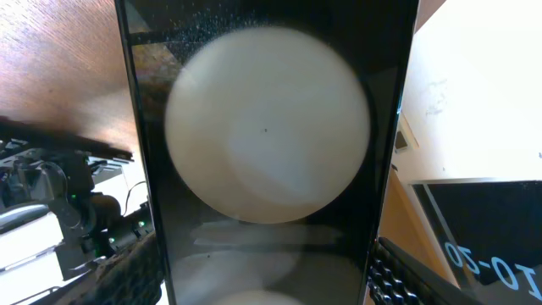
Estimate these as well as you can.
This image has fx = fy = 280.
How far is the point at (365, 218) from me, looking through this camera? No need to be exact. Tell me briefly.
Estimated at 88mm.
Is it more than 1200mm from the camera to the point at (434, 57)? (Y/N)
N.
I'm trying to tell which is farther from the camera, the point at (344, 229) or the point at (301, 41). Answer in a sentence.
The point at (344, 229) is the more distant one.
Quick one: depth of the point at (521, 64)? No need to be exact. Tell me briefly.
Maybe 442mm.
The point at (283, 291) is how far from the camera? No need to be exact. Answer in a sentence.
It's 99mm away.
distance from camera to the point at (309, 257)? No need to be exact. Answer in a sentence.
I'd say 94mm.
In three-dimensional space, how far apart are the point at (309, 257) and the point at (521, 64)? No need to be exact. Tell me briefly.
Roughly 555mm.
